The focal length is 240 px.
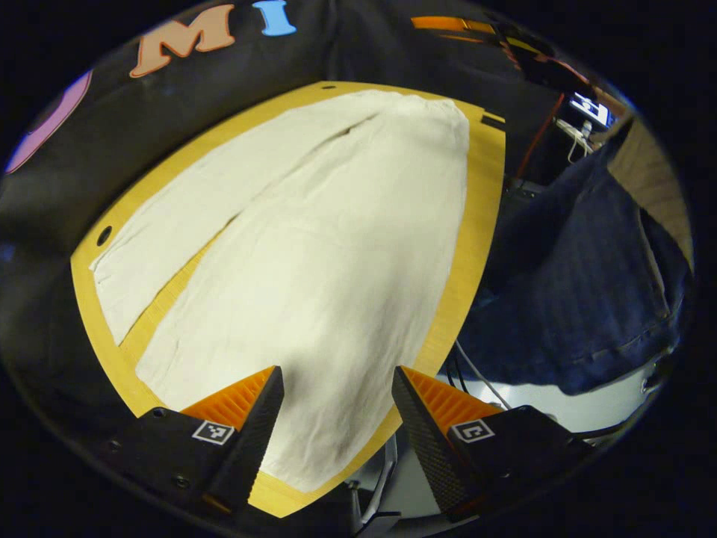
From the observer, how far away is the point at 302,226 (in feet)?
0.897

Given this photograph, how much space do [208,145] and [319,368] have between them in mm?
544

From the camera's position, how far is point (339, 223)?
0.274m

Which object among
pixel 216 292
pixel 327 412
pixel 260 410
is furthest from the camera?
pixel 216 292

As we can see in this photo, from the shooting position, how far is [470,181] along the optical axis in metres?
0.311

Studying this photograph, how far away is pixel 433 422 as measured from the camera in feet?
0.265

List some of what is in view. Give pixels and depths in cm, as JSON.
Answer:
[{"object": "cream trousers", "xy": [308, 276], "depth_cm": 23.9}, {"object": "wooden table", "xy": [484, 217], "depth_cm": 27.3}]

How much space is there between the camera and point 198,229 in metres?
0.270

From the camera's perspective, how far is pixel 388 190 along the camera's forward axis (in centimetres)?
29.9

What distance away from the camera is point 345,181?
1.015ft

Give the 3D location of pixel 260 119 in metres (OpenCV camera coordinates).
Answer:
(-0.226, -0.414, 0.436)

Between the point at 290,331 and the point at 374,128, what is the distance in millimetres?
422

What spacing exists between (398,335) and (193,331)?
215 millimetres

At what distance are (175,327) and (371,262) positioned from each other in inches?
9.40

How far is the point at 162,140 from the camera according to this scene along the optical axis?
0.332 metres

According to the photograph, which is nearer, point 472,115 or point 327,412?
point 327,412

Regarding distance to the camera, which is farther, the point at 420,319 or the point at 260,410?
the point at 420,319

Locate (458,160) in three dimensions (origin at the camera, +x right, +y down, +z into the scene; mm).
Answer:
(170, -205, 338)
